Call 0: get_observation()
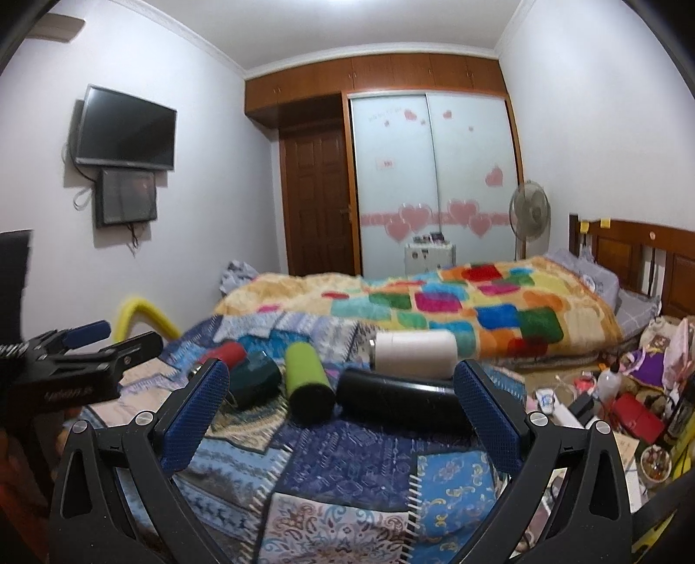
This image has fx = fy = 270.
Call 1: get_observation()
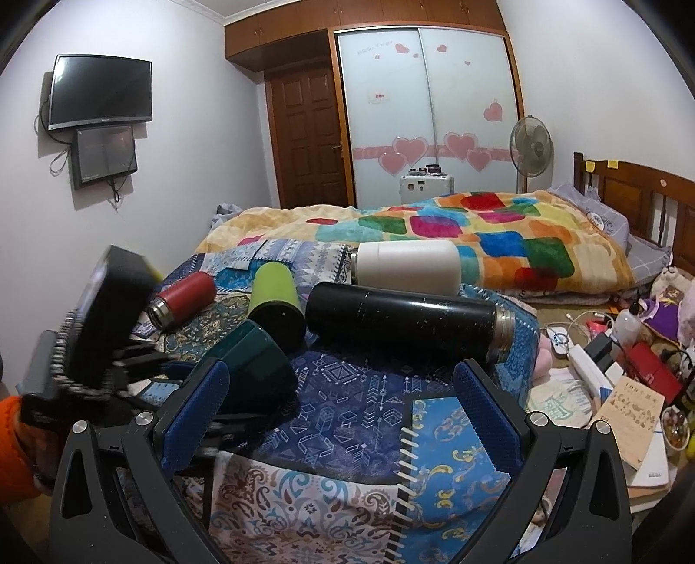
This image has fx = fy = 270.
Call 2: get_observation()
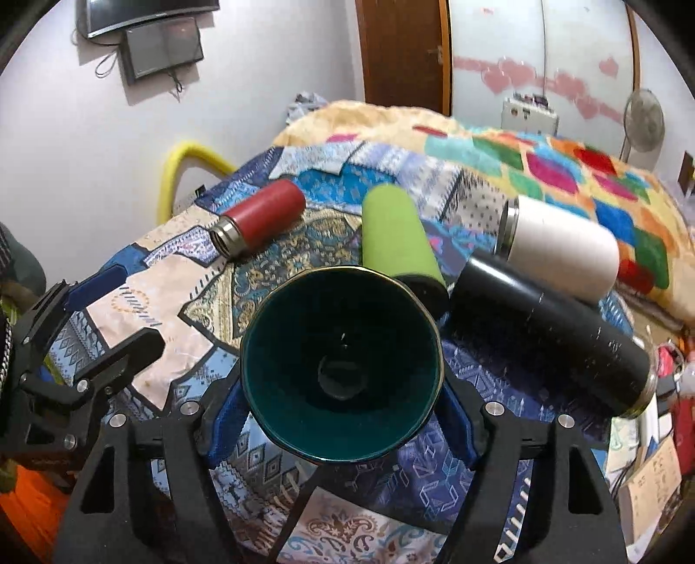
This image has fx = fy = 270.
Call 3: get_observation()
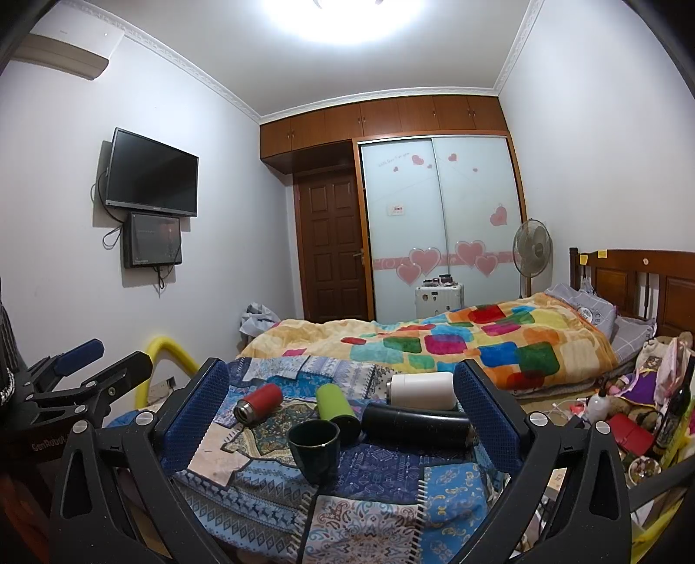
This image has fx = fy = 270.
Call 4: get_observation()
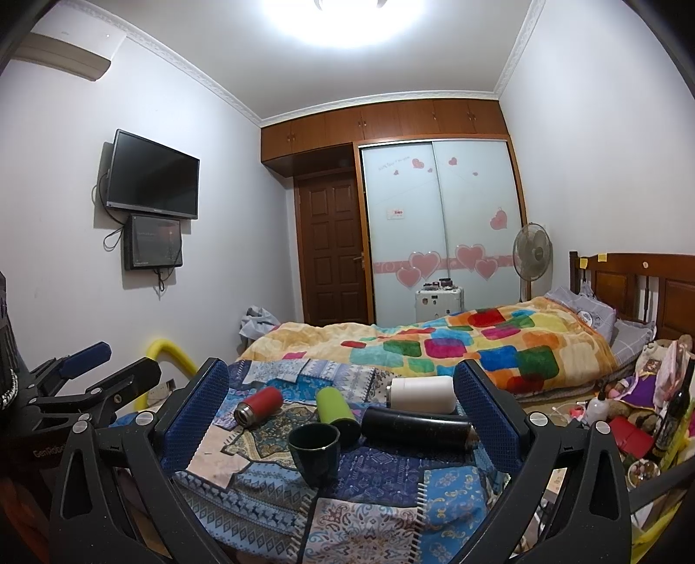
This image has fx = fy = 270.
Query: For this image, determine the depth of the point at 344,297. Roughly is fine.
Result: approx. 10 feet
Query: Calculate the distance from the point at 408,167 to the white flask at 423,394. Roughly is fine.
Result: approx. 7 feet
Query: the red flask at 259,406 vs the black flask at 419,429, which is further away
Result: the red flask
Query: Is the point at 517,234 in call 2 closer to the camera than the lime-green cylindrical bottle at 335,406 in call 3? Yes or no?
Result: yes
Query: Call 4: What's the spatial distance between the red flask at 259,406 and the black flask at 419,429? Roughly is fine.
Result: approx. 1 foot
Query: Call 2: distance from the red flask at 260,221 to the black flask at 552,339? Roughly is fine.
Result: approx. 1 foot
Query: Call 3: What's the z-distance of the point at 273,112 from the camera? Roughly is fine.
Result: approx. 8 feet
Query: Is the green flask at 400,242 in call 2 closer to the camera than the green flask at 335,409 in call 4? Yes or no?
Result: yes
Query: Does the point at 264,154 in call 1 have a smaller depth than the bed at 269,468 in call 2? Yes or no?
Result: no
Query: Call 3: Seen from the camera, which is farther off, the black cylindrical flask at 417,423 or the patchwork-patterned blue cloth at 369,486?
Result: the black cylindrical flask
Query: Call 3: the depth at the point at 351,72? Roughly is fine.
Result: approx. 6 feet
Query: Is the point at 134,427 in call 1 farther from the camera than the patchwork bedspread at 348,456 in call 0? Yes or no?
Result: no
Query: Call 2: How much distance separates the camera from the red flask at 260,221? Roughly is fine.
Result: approx. 1 foot
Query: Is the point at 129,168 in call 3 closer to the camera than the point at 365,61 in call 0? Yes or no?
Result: yes
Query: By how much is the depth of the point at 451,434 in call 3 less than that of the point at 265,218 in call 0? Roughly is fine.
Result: 8 feet
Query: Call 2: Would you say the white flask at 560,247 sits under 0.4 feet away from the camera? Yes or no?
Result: no
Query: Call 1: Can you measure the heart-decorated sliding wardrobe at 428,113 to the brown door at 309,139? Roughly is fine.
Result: approx. 4 feet
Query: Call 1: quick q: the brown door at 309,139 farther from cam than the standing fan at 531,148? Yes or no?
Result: yes
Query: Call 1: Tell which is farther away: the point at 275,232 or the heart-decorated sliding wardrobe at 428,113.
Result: the heart-decorated sliding wardrobe at 428,113
